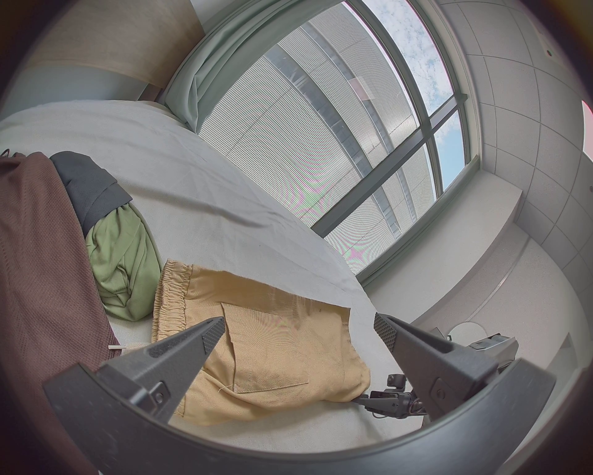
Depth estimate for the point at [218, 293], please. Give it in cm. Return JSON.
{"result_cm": 19.7}

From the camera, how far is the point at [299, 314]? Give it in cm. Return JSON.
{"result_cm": 31.1}

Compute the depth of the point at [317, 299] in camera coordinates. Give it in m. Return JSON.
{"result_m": 0.494}

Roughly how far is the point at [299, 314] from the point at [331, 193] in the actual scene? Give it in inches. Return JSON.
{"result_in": 49.1}

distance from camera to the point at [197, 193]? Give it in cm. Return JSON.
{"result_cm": 37.4}

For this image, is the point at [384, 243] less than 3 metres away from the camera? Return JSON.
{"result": true}

